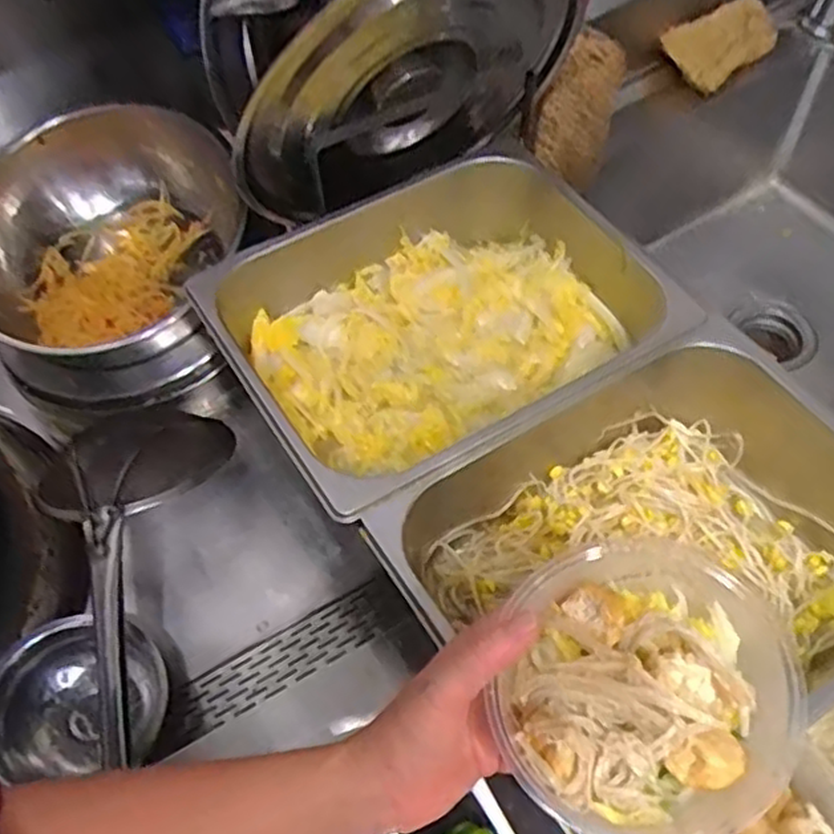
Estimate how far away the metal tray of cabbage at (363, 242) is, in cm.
61.5
